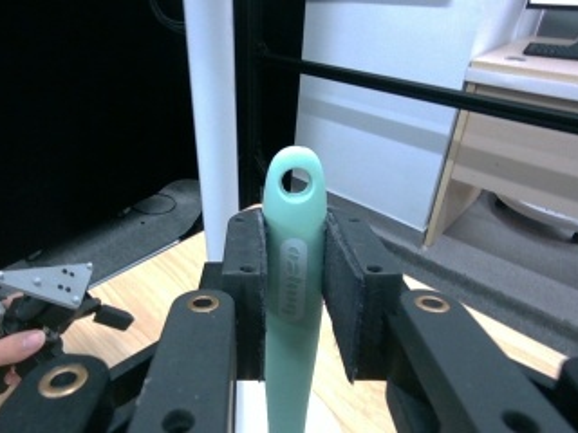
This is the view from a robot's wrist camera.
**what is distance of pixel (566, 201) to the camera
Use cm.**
131.7 centimeters.

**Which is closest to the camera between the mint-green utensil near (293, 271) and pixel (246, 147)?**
The mint-green utensil near (293, 271).

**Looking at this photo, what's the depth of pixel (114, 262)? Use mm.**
1489 millimeters.

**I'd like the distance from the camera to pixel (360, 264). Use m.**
0.078 meters.

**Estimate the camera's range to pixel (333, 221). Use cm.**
10.5 centimeters.

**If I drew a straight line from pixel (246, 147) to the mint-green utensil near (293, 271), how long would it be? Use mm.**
1574 millimeters.

